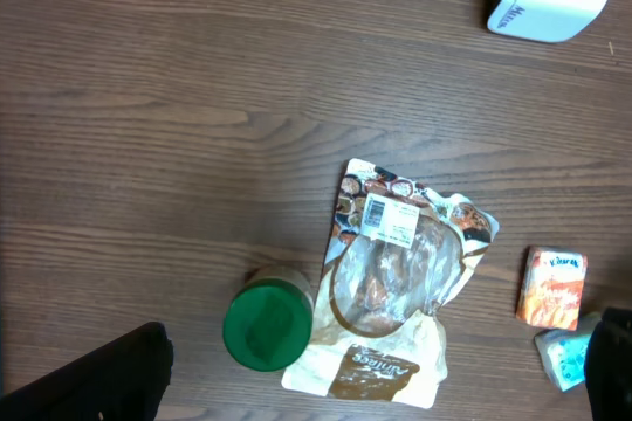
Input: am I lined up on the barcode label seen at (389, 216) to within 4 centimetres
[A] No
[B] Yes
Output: [A]
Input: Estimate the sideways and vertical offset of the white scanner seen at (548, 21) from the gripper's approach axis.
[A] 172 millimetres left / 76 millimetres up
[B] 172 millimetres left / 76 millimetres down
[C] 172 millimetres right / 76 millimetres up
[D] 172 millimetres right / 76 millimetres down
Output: [C]
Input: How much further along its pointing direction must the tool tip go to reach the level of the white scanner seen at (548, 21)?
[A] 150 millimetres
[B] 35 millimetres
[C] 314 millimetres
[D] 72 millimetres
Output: [C]
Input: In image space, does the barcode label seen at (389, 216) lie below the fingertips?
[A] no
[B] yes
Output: [A]
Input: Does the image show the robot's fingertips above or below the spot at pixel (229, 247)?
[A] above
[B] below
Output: [B]
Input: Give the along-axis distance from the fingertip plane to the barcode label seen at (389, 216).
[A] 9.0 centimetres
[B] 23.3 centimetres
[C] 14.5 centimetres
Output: [B]
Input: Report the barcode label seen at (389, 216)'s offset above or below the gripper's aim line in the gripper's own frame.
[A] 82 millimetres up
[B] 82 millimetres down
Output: [B]
